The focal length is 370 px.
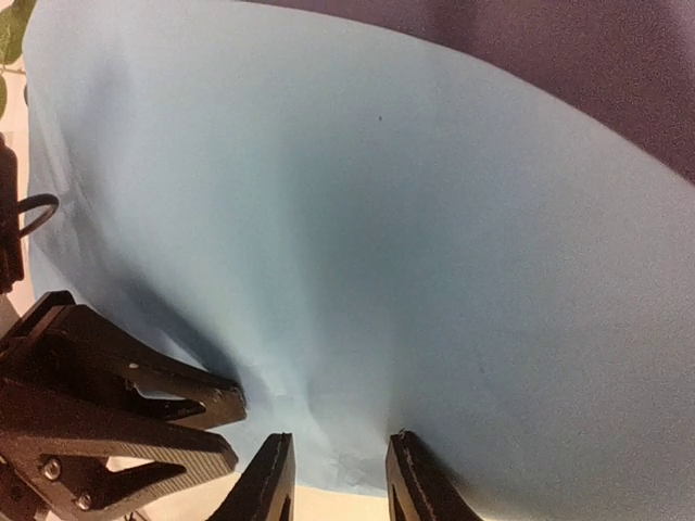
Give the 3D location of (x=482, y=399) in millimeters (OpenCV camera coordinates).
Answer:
(33, 32, 78)

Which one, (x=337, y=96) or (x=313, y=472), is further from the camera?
(x=313, y=472)

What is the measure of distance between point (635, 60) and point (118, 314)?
0.234m

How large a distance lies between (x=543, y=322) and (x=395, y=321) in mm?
34

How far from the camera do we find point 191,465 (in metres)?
0.100

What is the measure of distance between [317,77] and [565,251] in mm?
67

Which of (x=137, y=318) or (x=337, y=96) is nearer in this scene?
(x=337, y=96)

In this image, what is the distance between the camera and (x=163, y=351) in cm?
16.5

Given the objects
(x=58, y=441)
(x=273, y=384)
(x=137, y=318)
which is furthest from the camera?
(x=137, y=318)

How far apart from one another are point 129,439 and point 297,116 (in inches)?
4.06

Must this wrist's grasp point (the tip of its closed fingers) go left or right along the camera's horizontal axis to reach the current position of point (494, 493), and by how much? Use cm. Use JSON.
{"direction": "right", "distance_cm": 3.9}

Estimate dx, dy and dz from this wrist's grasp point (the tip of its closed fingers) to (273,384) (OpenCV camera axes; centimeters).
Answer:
(-2.5, -0.9, 2.8)

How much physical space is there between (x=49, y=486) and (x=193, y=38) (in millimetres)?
163

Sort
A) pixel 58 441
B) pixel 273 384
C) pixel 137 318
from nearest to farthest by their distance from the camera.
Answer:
pixel 58 441
pixel 273 384
pixel 137 318

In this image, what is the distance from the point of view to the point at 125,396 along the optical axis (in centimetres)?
13.5

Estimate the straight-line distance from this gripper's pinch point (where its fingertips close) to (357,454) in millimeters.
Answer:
14

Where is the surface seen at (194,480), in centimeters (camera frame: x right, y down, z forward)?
(-4.8, 7.3, 10.4)

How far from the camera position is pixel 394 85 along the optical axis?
7.3cm

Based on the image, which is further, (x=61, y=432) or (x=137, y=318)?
(x=137, y=318)

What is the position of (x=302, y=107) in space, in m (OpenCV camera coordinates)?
(-0.009, -0.038, 0.088)

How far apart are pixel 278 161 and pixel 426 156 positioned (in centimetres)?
4.1

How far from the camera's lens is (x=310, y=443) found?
0.119 metres

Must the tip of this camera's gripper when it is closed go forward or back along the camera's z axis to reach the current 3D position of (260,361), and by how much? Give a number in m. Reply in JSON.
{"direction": "forward", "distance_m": 0.028}

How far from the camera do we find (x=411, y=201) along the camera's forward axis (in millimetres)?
78

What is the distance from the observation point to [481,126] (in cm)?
6.5

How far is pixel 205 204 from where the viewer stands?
0.118 metres

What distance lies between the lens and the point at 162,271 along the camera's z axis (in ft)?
0.478
